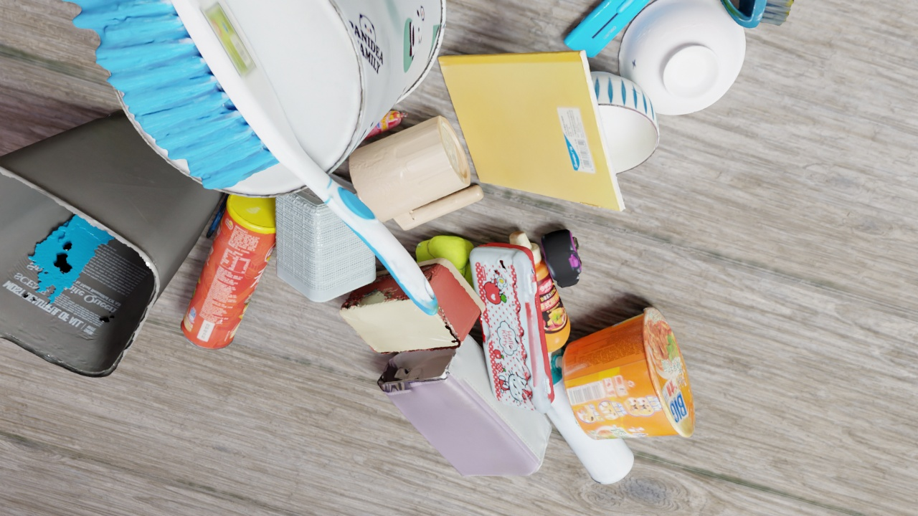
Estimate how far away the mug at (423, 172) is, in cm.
71.0
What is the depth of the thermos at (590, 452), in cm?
85.4
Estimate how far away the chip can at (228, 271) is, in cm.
80.4
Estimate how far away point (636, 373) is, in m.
0.720
